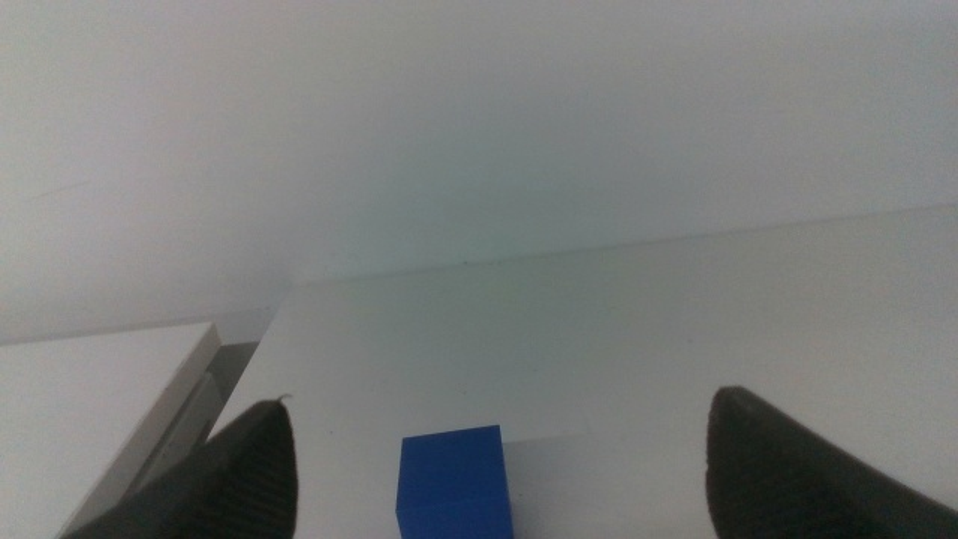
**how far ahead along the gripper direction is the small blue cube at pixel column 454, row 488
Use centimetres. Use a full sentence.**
The approach-axis offset between the TCP and the small blue cube at pixel column 454, row 488 is 15.0 cm.

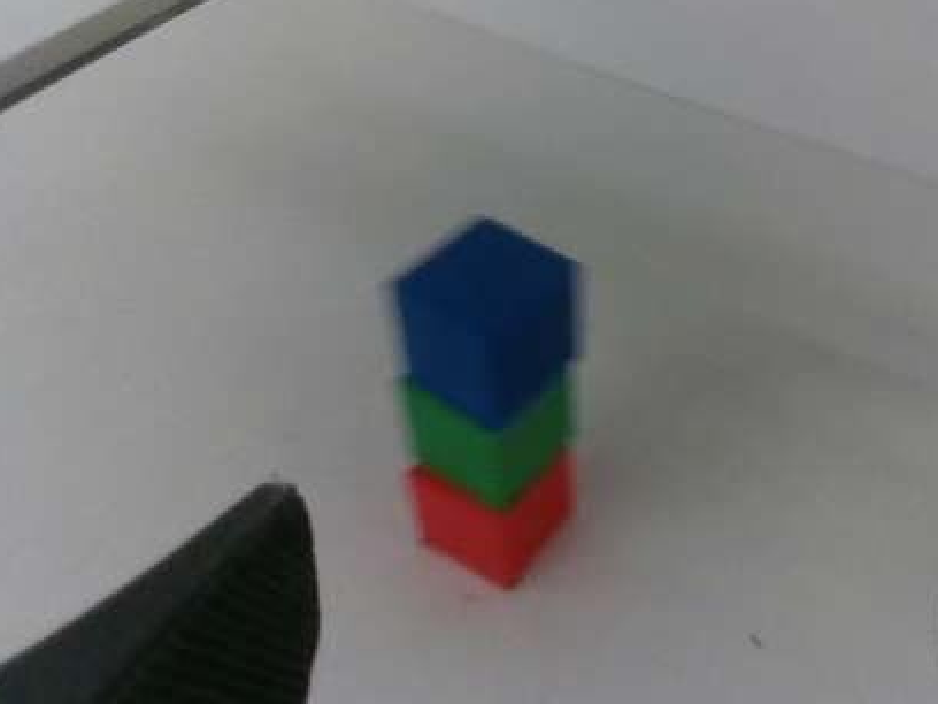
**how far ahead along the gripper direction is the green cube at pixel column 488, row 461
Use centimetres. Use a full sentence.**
The approach-axis offset between the TCP and the green cube at pixel column 488, row 461 is 24.8 cm.

